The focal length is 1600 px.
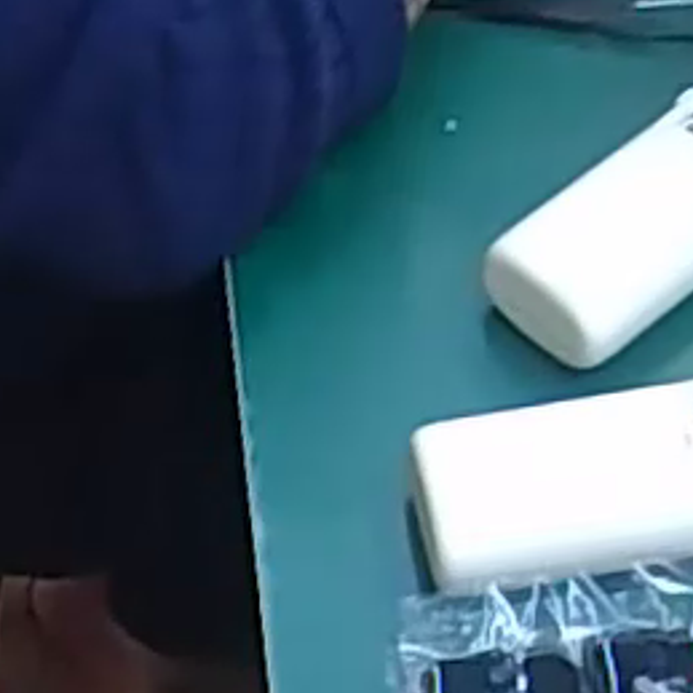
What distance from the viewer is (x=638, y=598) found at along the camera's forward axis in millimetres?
381

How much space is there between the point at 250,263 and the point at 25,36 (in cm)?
10.0

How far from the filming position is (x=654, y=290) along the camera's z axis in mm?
442

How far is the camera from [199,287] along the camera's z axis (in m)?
0.507

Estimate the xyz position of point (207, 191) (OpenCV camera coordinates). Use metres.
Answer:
(-0.040, -0.045, 0.473)

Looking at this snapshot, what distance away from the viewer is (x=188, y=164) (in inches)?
18.30

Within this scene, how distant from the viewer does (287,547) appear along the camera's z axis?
0.541 metres

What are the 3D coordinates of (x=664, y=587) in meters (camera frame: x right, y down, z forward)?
(0.077, 0.058, 0.383)

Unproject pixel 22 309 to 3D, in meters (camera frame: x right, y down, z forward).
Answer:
(-0.102, -0.012, 0.511)

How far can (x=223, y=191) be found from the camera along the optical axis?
1.552ft

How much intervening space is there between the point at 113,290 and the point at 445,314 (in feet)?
0.357

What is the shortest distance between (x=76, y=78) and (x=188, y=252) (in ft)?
0.234

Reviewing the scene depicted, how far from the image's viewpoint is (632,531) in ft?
1.264

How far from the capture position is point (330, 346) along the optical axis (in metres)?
0.528

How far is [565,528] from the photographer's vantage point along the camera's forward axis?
15.25 inches
